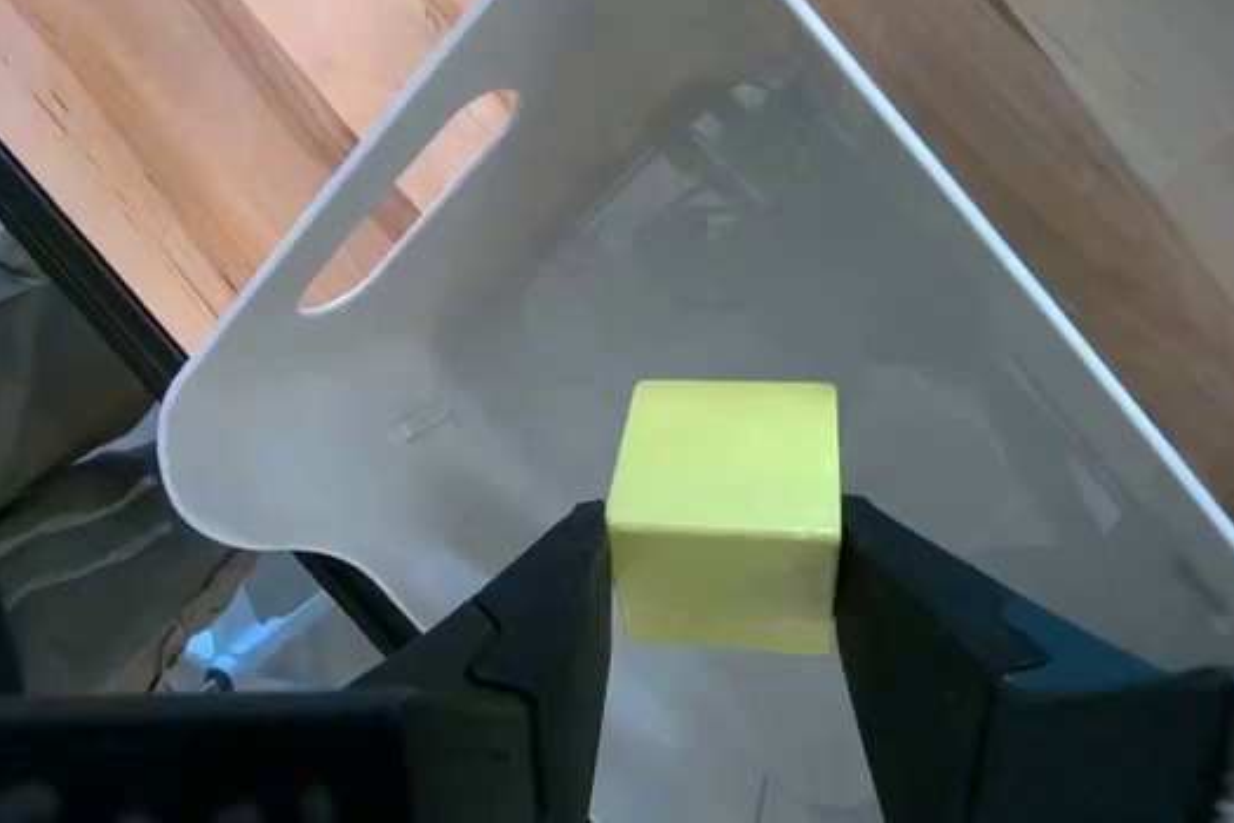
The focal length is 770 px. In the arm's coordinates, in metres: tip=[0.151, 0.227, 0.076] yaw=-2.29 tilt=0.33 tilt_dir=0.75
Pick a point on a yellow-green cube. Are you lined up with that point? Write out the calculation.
Yellow-green cube: pixel (727, 516)
Where the gripper would land: (722, 532)
Error right in the picture ~ 0.003 m
Error up in the picture ~ 0.008 m
Picture right, in the arm's axes = (cos(yaw), sin(yaw)) = (cos(-2.29), sin(-2.29)) = (-0.659, -0.752)
Picture up, in the arm's axes = (-sin(yaw), cos(yaw)) = (0.752, -0.659)
Move = error right * picture right + error up * picture up = 0.003 * (-0.659, -0.752) + 0.008 * (0.752, -0.659) = (0.004, -0.008) m
New position = tip + move = (0.151, 0.227) + (0.004, -0.008) = (0.155, 0.219) m
Distance to move = sqrt(0.004**2 + (-0.008)**2) = 0.009 m
Lined up (within 0.02 m)? 0.009 < 0.02, so yes
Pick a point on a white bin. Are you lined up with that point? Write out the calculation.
White bin: pixel (466, 236)
Where the gripper would land: (722, 532)
Error right in the picture ~ -0.092 m
Error up in the picture ~ 0.030 m
Picture right, in the arm's axes = (cos(yaw), sin(yaw)) = (cos(-2.29), sin(-2.29)) = (-0.659, -0.752)
Picture up, in the arm's axes = (-sin(yaw), cos(yaw)) = (0.752, -0.659)
Move = error right * picture right + error up * picture up = -0.092 * (-0.659, -0.752) + 0.030 * (0.752, -0.659) = (0.083, 0.049) m
New position = tip + move = (0.151, 0.227) + (0.083, 0.049) = (0.234, 0.276) m
Distance to move = sqrt(0.083**2 + 0.049**2) = 0.096 m
Lined up (within 0.02 m)? 0.096 >= 0.02, so no
